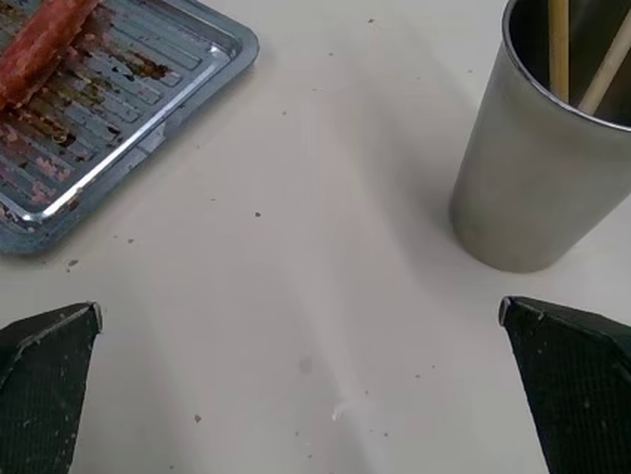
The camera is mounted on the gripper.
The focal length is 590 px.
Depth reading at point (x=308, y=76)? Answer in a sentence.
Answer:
Its depth is about 27.9 centimetres.
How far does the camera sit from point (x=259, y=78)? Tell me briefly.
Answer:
Somewhere near 27.7 centimetres.
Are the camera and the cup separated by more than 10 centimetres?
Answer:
Yes.
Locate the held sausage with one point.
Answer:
I'd need a view that shows the held sausage, and this one doesn't.
